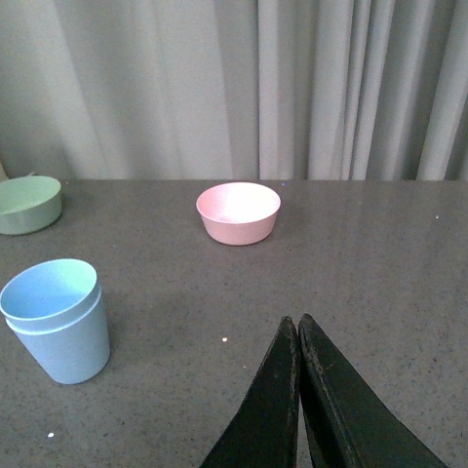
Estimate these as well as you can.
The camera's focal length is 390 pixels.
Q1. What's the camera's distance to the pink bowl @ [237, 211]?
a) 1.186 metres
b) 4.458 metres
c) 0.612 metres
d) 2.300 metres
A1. c

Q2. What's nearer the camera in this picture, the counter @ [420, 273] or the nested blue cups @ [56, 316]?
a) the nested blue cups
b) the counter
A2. a

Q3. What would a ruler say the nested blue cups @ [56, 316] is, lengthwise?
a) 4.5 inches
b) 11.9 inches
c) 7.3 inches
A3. a

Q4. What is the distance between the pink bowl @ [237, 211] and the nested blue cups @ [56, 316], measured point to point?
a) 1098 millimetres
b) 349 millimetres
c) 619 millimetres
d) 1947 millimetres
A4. b

